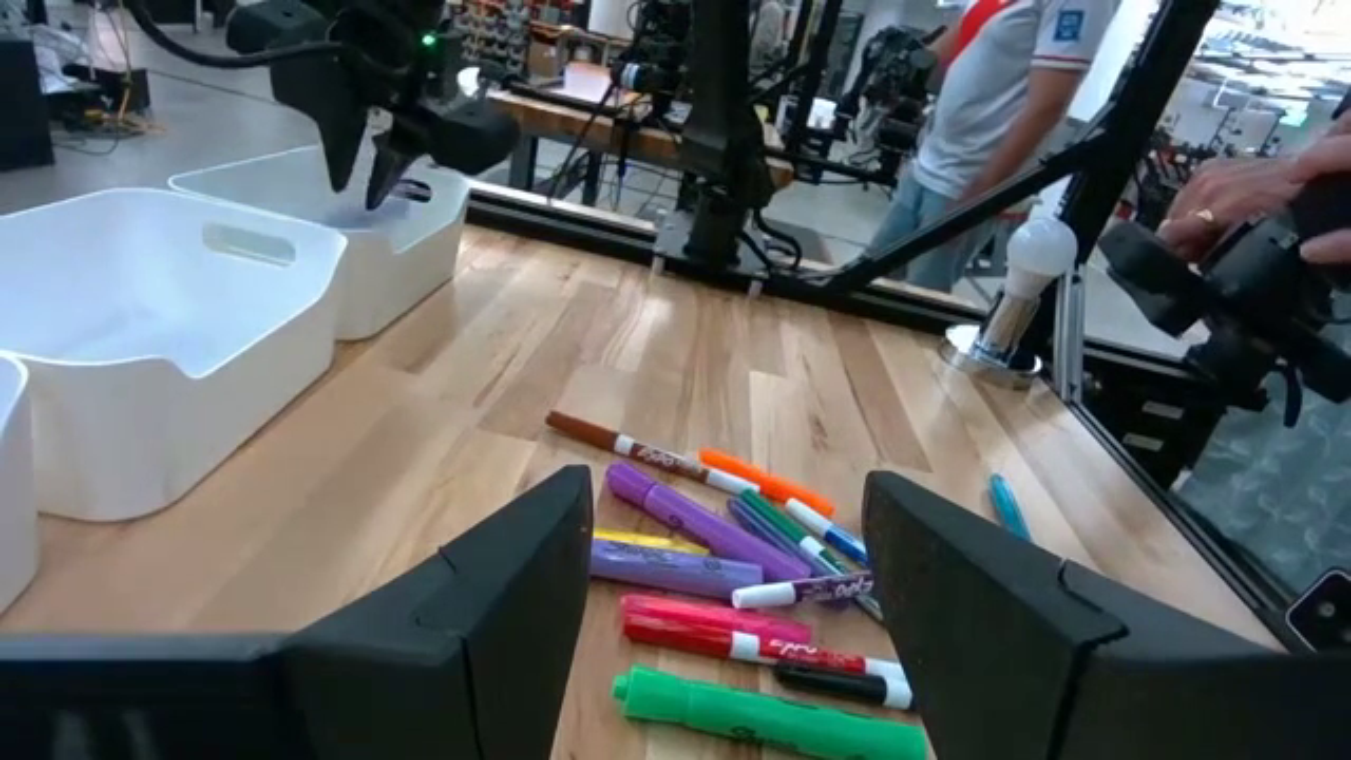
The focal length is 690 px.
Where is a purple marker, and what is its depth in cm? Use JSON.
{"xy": [733, 545], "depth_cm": 34.4}
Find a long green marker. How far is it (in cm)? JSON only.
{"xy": [813, 549], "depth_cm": 36.2}
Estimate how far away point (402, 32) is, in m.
0.41
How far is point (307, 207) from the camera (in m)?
0.57
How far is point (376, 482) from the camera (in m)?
0.35
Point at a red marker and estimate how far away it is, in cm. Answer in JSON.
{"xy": [687, 636], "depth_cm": 28.8}
